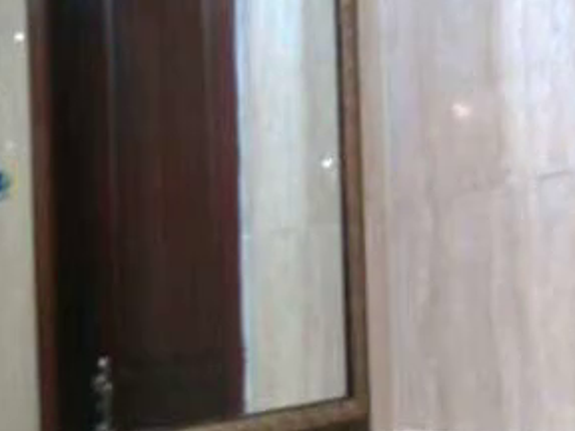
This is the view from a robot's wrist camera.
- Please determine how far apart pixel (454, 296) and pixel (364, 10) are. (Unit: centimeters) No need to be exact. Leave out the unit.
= 39
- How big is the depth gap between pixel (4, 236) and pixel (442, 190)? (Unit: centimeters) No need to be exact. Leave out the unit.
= 86
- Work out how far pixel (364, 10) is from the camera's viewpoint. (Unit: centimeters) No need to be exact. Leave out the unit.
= 112
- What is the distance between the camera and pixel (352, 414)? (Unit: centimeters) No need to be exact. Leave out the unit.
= 92
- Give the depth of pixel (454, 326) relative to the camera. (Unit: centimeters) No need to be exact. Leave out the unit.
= 97
